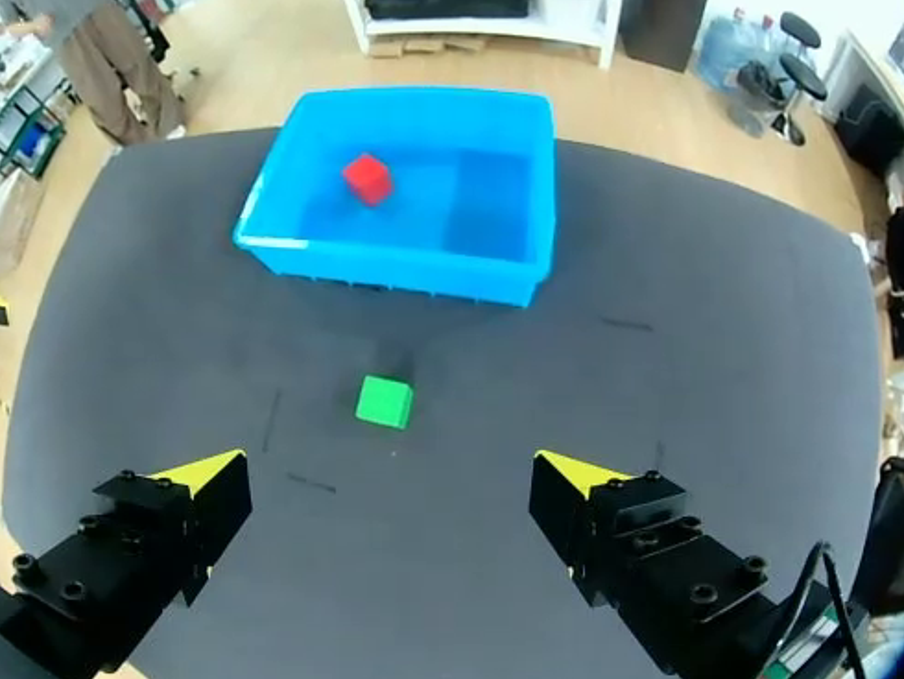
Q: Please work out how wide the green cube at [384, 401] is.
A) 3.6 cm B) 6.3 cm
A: A
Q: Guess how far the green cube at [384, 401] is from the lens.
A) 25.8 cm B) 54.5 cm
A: A
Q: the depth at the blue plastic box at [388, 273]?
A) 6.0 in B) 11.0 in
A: B
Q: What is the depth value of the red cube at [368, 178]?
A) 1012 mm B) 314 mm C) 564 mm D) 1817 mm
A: B
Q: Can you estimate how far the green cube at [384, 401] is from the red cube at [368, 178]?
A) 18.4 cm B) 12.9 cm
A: A
